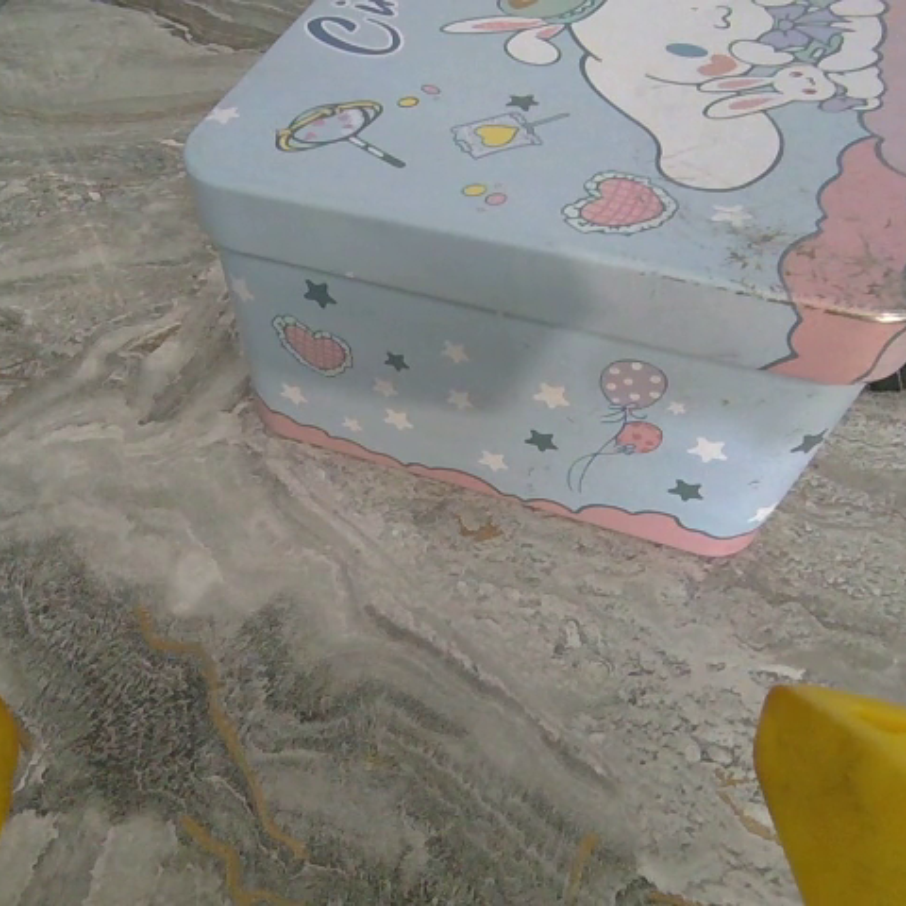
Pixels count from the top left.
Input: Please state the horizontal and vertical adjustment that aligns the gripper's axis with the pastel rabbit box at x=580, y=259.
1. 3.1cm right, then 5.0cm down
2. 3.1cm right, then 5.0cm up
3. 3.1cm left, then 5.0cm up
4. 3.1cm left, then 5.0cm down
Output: 2.
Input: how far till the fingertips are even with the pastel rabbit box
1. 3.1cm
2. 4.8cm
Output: 2.
